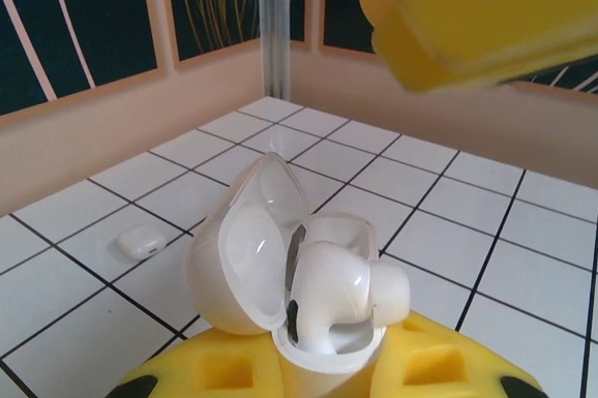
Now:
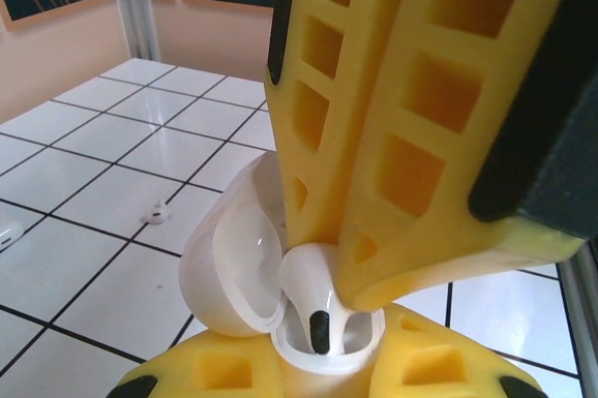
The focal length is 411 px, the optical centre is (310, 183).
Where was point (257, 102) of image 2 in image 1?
[378, 148]
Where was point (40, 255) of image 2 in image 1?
[177, 268]
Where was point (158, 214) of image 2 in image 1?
hidden
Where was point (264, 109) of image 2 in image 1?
[385, 155]
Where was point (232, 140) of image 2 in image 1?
[352, 183]
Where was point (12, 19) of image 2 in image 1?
[180, 59]
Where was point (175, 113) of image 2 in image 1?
[300, 151]
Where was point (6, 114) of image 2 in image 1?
[162, 138]
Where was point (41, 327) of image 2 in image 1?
[173, 334]
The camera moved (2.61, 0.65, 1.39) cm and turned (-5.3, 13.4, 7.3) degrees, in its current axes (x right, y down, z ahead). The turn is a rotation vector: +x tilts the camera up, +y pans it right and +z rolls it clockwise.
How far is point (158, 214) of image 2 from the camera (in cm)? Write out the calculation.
Same point in image 1: hidden, so can't triangulate
Depth ~ 42.2 cm
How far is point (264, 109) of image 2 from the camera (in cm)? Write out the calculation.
Same point in image 1: (385, 155)
Lens distortion: small
With the camera's turn undone = (385, 155) rotated by (5.3, -13.4, -7.3) degrees = (282, 114)
Disparity in x = 282 - 264 = 18 px
Pixels from centre = 282 - 310 = -28 px
Depth = (focal length * move right - pixels from centre * move ahead) / disparity = (411 * 2.61 - (-28) * 1.39) / 18 = (1072.71 - (-38.92)) / 18 = 1111.63 / 18 = 61.8 cm
